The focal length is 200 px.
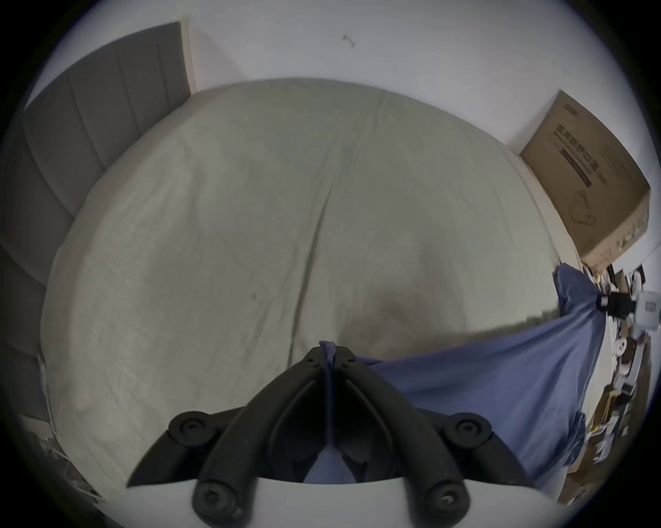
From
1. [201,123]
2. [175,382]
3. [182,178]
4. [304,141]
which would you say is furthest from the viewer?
[201,123]

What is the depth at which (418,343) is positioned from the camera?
14.4 centimetres

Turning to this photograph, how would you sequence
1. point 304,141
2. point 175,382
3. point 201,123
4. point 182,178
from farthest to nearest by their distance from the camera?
point 201,123 > point 304,141 > point 182,178 > point 175,382

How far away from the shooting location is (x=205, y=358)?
0.120 meters

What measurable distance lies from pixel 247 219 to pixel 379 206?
13.9 centimetres

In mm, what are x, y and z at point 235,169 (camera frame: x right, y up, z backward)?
(-119, 119, -208)

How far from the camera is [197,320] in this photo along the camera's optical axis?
0.430 ft

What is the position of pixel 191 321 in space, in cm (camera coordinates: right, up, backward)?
(-11.4, -4.7, -13.0)

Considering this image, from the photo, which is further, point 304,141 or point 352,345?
point 304,141

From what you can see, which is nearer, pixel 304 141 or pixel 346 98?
pixel 304 141

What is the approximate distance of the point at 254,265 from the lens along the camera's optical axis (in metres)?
0.158

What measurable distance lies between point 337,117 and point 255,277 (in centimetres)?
33.3

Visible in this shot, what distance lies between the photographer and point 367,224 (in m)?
0.190

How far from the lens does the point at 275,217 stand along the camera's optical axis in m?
0.181

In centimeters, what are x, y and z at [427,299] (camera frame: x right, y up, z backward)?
(8.7, -3.2, -16.1)

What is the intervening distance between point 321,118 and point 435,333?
1.225 feet

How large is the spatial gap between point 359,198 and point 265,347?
172mm

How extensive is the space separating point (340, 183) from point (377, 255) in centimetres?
9.9

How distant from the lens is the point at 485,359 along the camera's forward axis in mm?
139

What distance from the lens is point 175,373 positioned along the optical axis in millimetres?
108

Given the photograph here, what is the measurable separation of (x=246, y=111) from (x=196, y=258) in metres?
0.345

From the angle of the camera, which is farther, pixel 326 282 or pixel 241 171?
pixel 241 171

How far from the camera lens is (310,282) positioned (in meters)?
0.157
